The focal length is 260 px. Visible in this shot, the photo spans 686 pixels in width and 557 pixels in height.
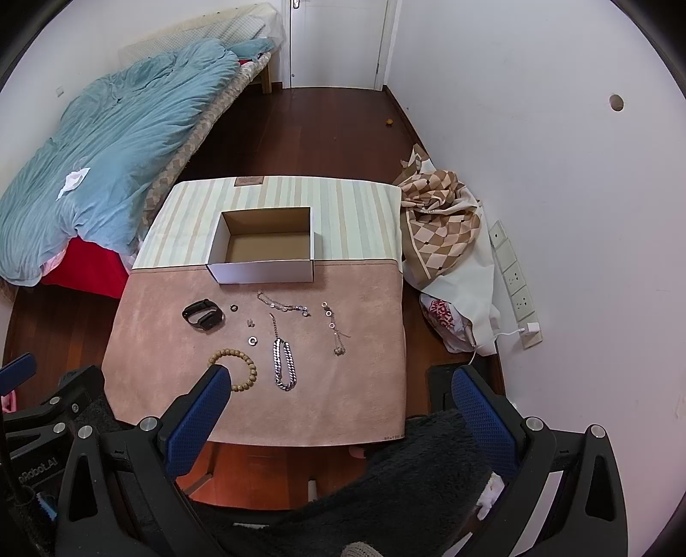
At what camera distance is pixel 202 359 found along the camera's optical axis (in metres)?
0.386

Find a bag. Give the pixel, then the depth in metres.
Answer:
(446,319), 0.753 metres

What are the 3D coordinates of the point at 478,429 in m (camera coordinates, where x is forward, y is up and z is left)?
(0.080, -0.052, -0.052)

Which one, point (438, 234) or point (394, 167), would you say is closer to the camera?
point (438, 234)

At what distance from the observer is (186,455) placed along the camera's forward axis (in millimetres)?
63

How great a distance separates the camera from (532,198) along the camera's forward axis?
0.600 meters

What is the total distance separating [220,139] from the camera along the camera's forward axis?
1408 mm

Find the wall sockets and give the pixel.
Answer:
(517,282)

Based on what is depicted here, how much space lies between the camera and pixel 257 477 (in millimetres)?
638

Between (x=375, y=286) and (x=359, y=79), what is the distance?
2.402 m

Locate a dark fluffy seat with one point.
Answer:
[411, 471]

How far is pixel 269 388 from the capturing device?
0.377 m

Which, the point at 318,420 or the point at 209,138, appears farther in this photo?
the point at 209,138

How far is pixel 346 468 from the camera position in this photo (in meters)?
0.680

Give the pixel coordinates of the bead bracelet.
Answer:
(240, 368)

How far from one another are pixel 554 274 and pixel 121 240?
3.667 feet

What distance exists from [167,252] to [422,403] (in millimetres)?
841

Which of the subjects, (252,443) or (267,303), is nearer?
(252,443)

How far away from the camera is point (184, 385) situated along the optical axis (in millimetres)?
361

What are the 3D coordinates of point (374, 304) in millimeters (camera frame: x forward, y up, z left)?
(457, -23, -58)

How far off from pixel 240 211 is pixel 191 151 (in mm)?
544
